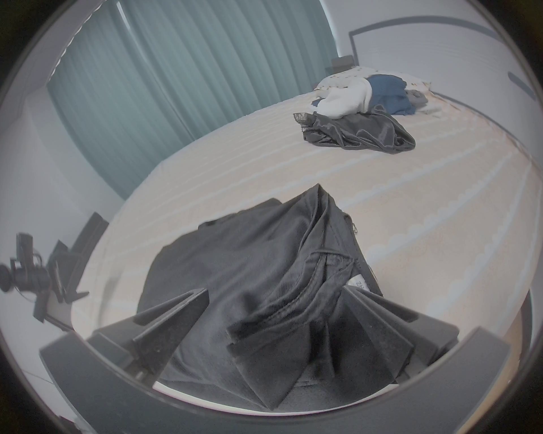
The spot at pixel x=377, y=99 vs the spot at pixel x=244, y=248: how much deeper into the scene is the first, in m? 0.108 m
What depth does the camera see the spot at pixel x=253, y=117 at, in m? 0.790 m
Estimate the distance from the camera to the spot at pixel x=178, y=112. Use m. 1.120 m
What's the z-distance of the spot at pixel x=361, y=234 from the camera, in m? 0.145 m
